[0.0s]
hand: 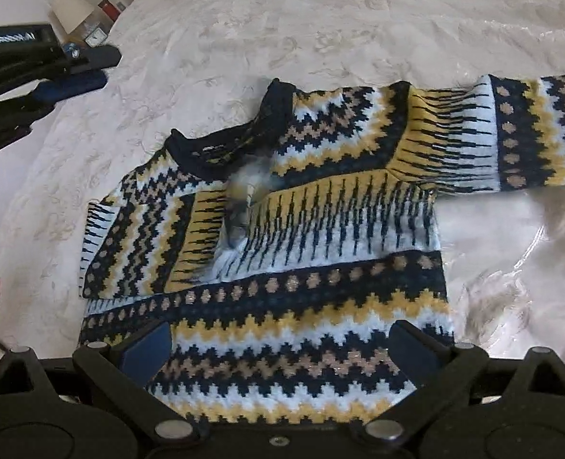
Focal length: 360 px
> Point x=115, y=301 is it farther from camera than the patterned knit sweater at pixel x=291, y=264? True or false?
true
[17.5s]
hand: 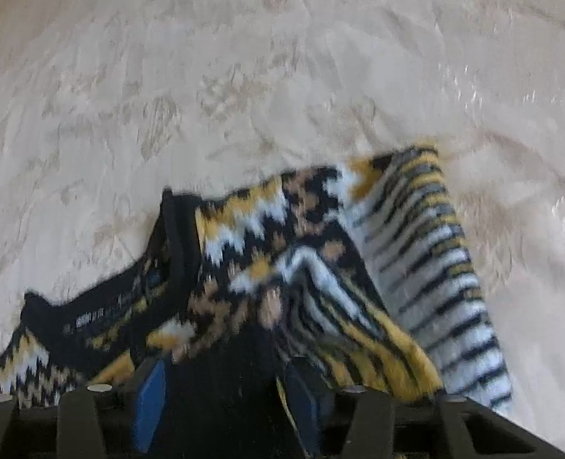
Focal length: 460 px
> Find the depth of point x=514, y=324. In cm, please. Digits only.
16.5
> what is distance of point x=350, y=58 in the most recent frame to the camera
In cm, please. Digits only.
27.1
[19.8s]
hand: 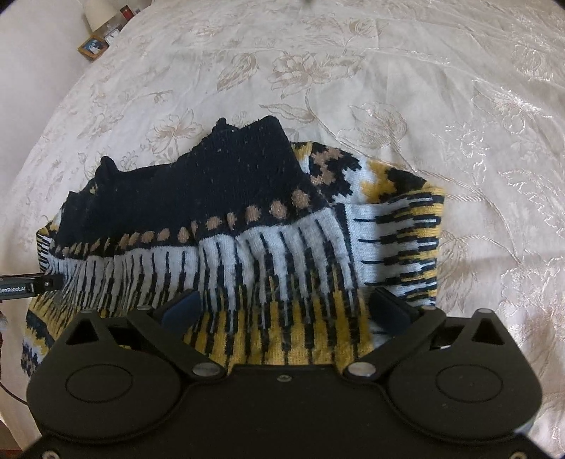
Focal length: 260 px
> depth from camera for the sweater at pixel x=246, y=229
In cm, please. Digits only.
15.7
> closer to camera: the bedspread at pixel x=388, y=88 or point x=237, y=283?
point x=237, y=283
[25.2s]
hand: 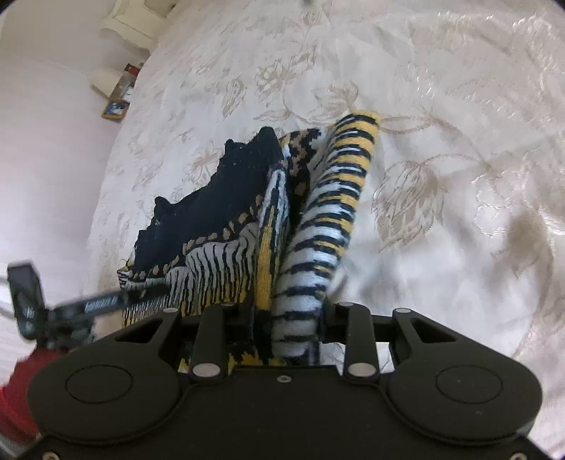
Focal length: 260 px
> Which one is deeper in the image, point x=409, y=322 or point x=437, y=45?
point x=437, y=45
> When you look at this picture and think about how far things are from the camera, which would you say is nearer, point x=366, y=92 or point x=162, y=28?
point x=366, y=92
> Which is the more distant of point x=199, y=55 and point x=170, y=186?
point x=199, y=55
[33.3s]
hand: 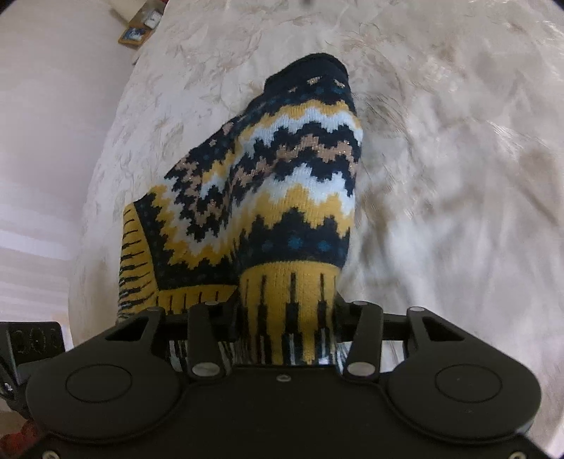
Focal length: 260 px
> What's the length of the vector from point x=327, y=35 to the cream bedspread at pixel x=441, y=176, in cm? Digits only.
17.6
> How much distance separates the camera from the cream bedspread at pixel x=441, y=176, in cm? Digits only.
13.3
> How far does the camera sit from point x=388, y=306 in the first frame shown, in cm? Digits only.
21.4
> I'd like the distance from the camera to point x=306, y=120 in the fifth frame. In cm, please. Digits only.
13.1
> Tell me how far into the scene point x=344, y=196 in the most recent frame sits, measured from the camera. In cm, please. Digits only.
11.6
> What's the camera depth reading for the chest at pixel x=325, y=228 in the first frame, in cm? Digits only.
27.1
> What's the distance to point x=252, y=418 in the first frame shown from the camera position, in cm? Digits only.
21.9
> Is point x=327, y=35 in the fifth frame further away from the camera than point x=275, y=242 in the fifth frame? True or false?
true
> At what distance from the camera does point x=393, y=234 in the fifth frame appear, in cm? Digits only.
14.5
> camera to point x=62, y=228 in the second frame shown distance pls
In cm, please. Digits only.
34.1
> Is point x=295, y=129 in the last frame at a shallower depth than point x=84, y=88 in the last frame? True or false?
true
